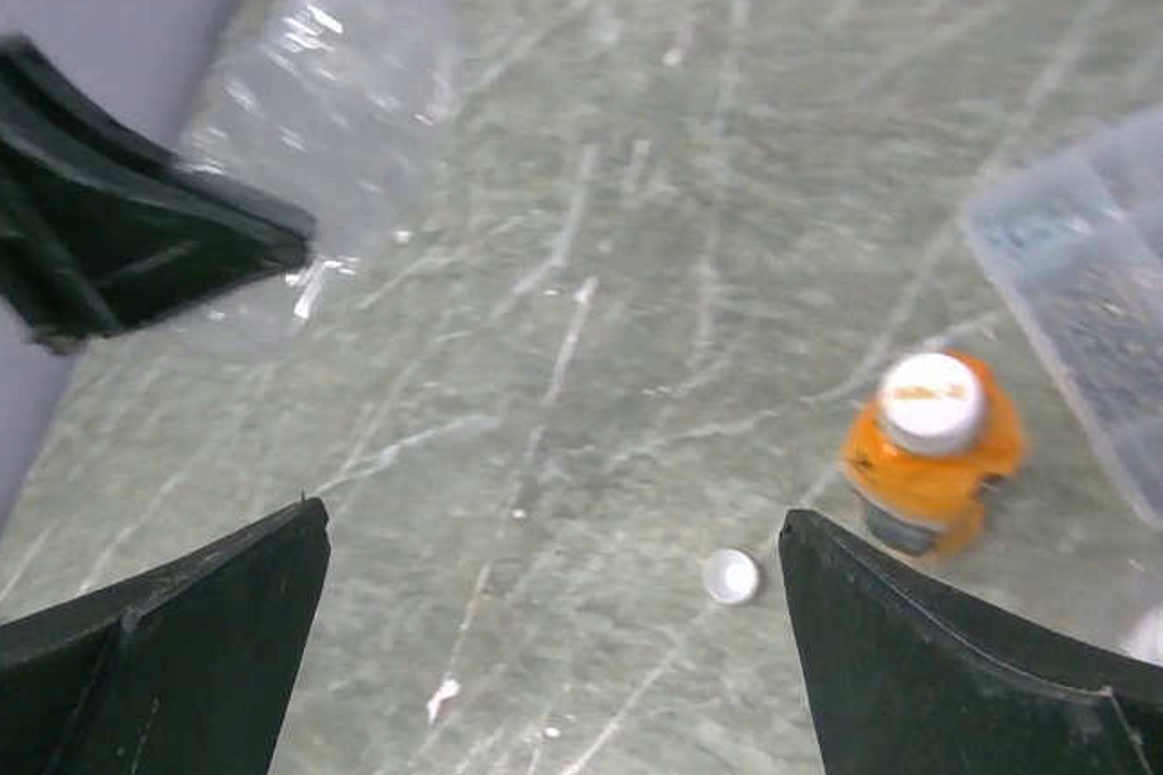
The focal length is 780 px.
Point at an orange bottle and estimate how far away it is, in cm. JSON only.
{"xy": [933, 446], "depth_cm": 25.5}
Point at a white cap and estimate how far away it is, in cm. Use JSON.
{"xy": [933, 391], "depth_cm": 25.1}
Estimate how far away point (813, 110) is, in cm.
53.2
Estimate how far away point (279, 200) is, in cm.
30.7
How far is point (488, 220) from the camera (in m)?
0.611
